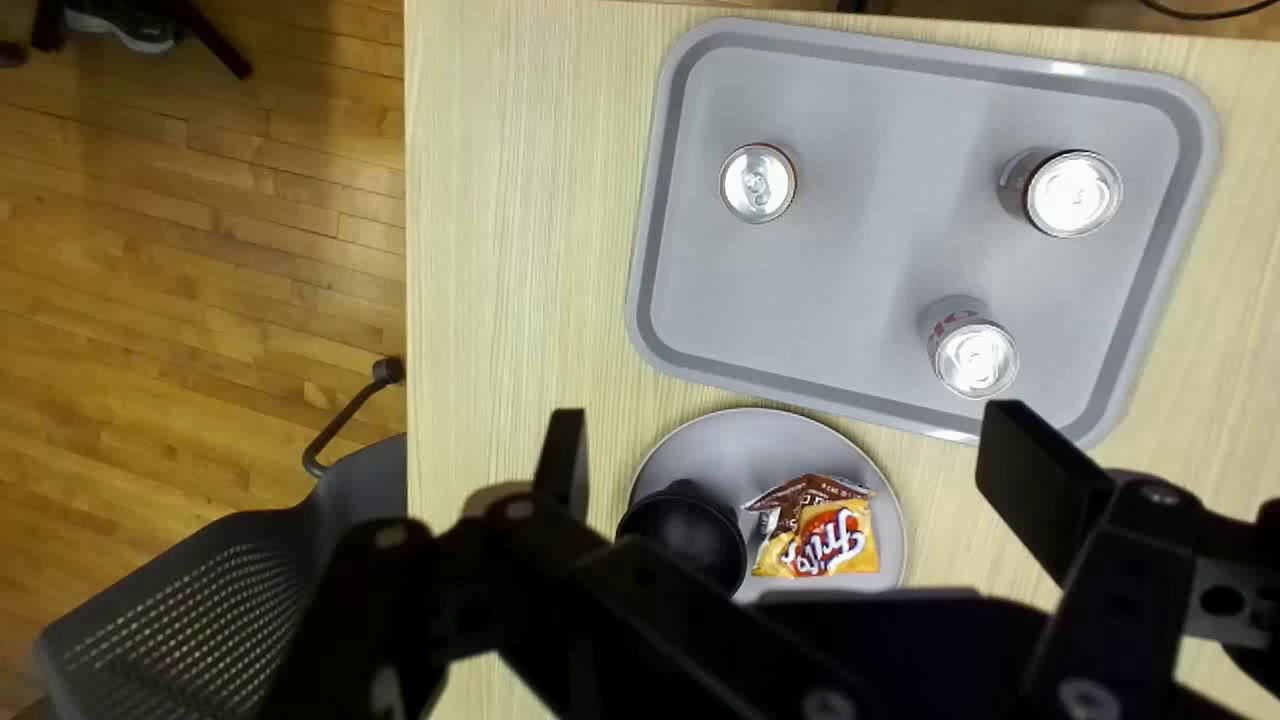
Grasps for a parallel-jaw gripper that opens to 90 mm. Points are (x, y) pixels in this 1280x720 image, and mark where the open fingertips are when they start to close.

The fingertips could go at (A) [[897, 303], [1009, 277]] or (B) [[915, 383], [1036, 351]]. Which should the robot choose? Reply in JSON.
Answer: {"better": "B", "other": "misses"}

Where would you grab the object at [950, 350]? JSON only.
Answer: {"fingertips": [[920, 371], [1020, 324]]}

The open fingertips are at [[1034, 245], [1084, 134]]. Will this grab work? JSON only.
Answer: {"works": true}

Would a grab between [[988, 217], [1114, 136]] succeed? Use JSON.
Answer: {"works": true}

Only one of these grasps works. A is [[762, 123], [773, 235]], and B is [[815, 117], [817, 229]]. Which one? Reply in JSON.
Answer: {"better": "A", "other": "slips"}

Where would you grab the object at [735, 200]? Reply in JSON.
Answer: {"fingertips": [[738, 135], [785, 226]]}

